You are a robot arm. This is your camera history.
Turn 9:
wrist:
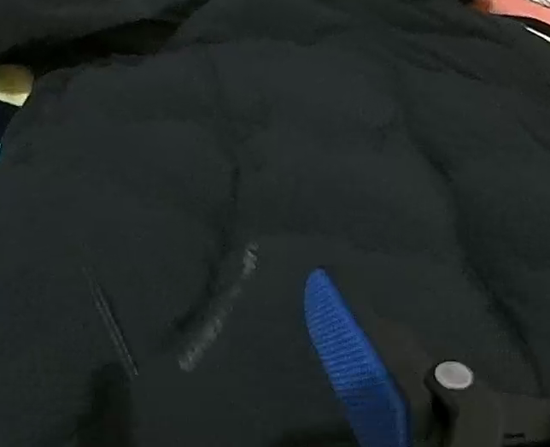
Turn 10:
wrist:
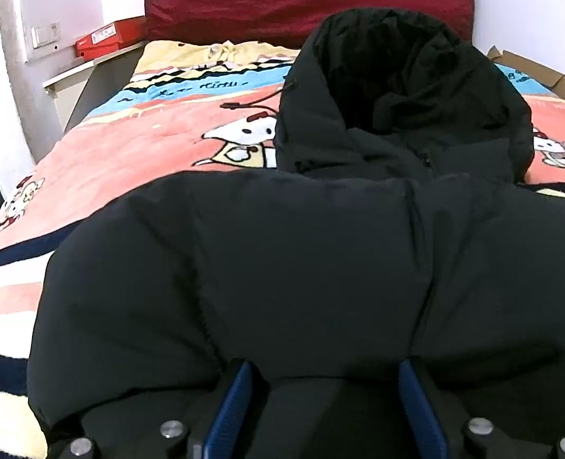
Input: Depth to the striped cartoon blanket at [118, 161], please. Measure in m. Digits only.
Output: 0.432
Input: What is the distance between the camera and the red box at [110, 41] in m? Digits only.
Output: 1.036
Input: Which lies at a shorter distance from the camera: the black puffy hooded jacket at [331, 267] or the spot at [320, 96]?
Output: black puffy hooded jacket at [331, 267]
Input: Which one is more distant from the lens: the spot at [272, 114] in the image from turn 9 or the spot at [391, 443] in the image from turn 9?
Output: spot at [272, 114] in the image from turn 9
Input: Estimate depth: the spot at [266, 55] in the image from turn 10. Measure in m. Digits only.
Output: 1.087
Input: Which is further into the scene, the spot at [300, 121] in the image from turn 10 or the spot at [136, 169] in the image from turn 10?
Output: spot at [136, 169] in the image from turn 10
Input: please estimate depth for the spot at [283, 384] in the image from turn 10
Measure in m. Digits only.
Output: 0.101
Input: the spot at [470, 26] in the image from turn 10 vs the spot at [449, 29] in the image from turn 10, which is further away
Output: spot at [470, 26] in the image from turn 10
